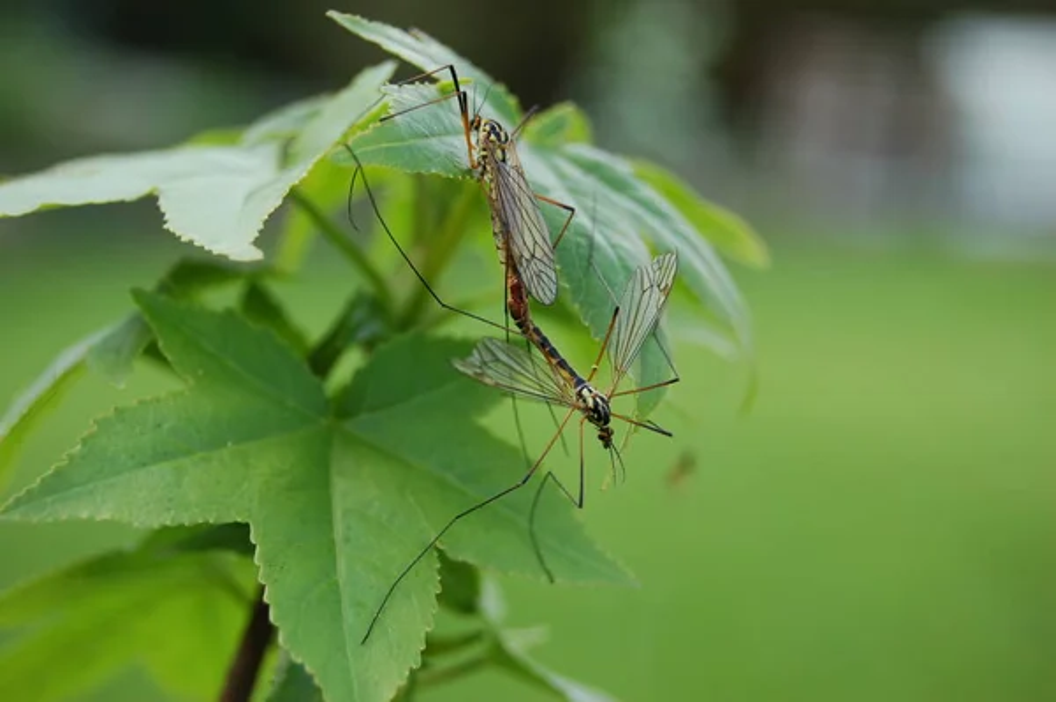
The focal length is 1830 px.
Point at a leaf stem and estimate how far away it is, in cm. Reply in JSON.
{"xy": [345, 248], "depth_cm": 19.1}
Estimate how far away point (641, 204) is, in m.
0.173
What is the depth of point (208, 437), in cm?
16.4
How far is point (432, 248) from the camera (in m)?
0.195
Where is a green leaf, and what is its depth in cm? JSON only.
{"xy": [574, 183], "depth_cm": 17.3}
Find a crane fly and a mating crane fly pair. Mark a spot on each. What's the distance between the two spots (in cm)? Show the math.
Crane fly: at (564, 384), depth ~ 17.4 cm
Mating crane fly pair: at (542, 287), depth ~ 16.6 cm
Difference in the image plane ~ 0.9 cm
Depth difference = 17.4 - 16.6 = 0.8 cm
Total distance = sqrt(difference in the image plane**2 + depth difference**2) = sqrt(0.9**2 + 0.8**2) = 1.2 cm
